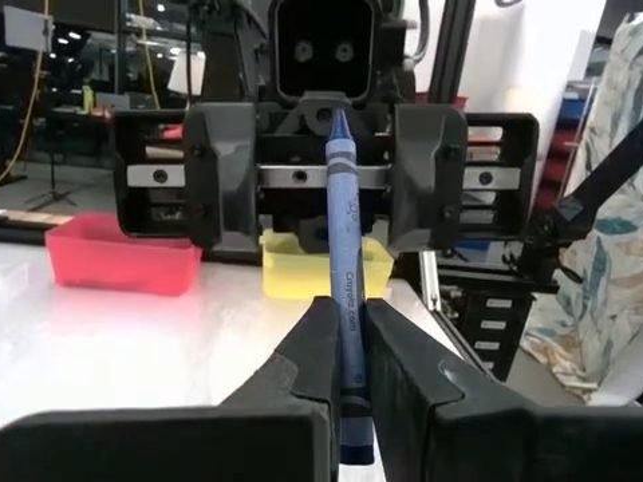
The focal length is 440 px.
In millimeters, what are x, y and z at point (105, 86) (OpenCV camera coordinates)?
(-1862, -1331, 3680)

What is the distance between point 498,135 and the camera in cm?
23.2

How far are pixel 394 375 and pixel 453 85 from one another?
26.10 inches

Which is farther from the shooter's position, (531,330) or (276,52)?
(531,330)

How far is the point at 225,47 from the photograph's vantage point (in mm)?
492

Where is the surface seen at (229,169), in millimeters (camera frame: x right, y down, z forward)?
(-39, -30, 184)

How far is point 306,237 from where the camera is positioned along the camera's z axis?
0.226 m

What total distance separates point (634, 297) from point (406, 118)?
221.1 centimetres

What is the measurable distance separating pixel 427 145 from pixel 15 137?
176.94 inches

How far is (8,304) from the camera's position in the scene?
49.6 cm

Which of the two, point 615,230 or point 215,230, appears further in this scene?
point 615,230

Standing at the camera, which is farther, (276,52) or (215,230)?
(276,52)

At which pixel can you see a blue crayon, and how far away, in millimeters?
[344, 255], 108 millimeters

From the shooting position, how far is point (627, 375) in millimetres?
1921

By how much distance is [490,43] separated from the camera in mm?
3764

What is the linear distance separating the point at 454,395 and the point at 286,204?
16.6 centimetres

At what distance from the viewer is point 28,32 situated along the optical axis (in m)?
3.494

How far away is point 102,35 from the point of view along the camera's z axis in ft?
11.813
